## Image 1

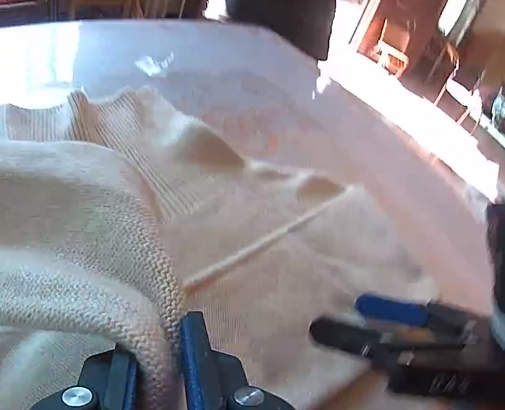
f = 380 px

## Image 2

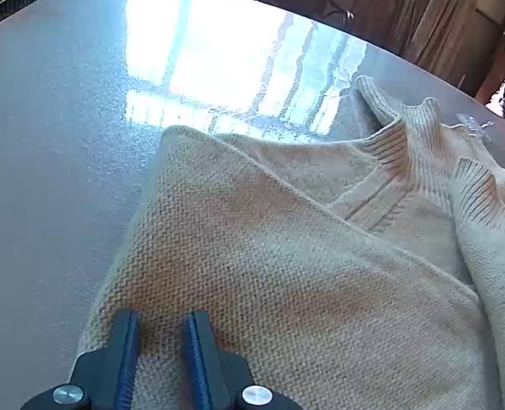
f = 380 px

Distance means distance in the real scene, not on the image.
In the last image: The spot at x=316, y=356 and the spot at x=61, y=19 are 38 centimeters apart.
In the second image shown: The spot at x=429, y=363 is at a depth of 16 centimeters.
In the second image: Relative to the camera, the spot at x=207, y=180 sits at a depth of 18 centimeters.
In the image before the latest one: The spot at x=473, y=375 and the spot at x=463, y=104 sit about 457 centimeters from each other.
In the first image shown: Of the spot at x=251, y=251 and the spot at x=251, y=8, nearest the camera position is the spot at x=251, y=251.
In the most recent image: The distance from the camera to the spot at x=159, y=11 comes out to 40 centimeters.
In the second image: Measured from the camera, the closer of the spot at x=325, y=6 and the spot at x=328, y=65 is the spot at x=328, y=65.
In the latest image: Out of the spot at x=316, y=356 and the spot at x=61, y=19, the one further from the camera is the spot at x=61, y=19.
